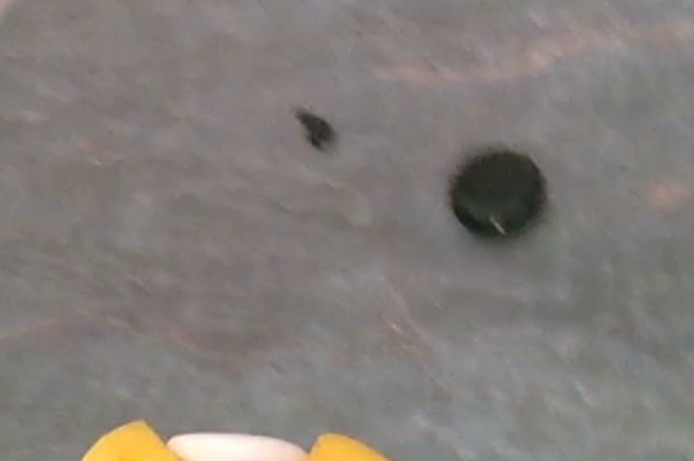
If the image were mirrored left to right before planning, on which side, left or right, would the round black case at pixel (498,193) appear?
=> Left.
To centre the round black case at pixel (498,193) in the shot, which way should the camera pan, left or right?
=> Right.
